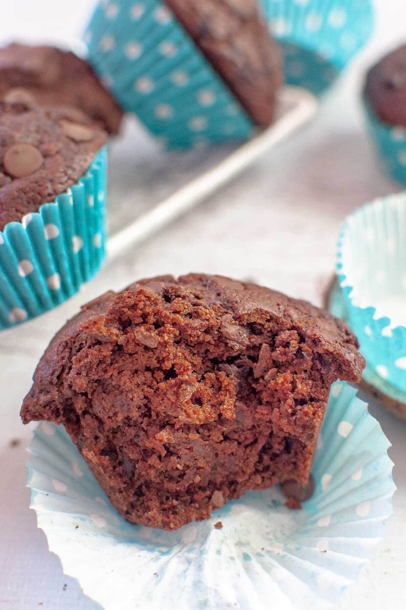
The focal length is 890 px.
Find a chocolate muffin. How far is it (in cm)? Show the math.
Position in the image: (191, 391)
Endpoints: (23, 418), (362, 366)
Span in the image = sqrt((362 - 23)^2 + (418 - 366)^2) = 343 px
Physical span ≈ 7.4 cm
Depth = focal length * physical span / span in the image = 890 * 7.4 / 343 = 19.2 cm
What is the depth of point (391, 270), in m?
0.251
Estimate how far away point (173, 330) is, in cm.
18.9
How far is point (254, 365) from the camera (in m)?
0.194
